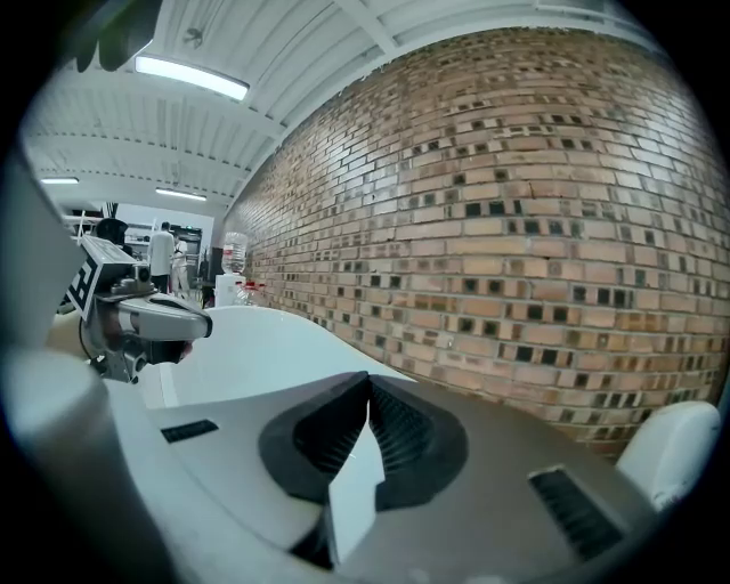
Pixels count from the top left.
As far as I can tell, the point at column 517, row 300 is 38.2 centimetres from the camera.
Comparing the point at column 399, row 230 with the point at column 264, row 168, the nearer to the camera is the point at column 399, row 230.
The estimated depth of the point at column 379, row 359 from the camera is 65.9 centimetres.
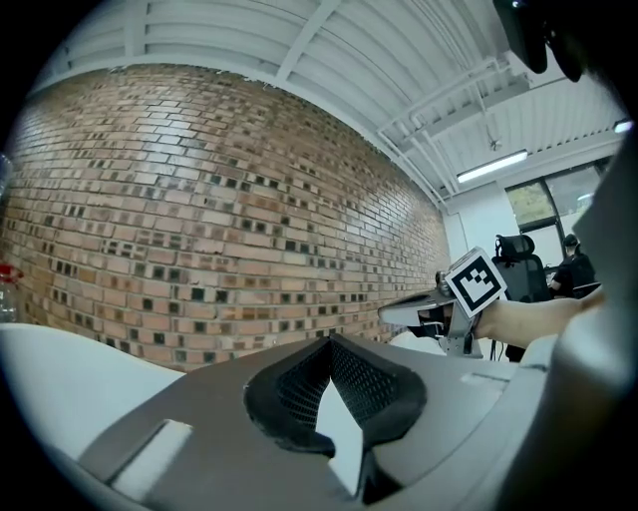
As far as I can tell, the point at column 388, row 238 is 112.7 centimetres from the camera.
Comparing the point at column 283, row 321 with the point at column 328, row 306, the nearer to the camera is the point at column 283, row 321.
The estimated depth of the point at column 450, row 193 from the camera is 215.0 centimetres.
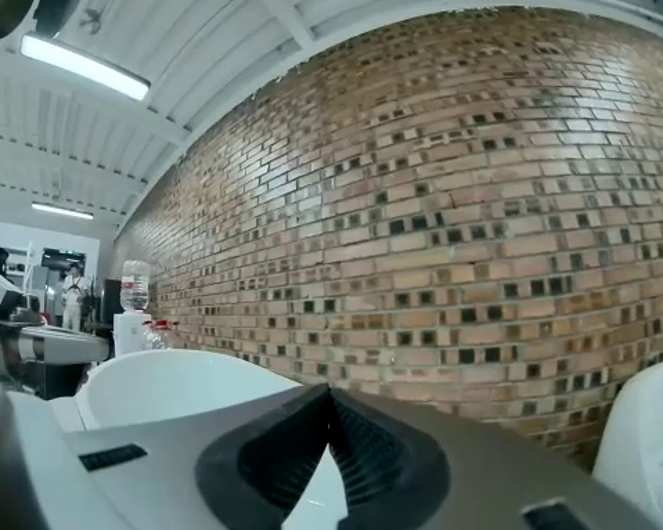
As far as I can tell, the point at column 377, row 342 is 63.4 centimetres from the camera.
Comparing the point at column 334, row 231 with the point at column 209, row 110, the nearer to the camera is the point at column 334, row 231.
The estimated depth of the point at column 352, row 300 from the camera is 69.7 centimetres.
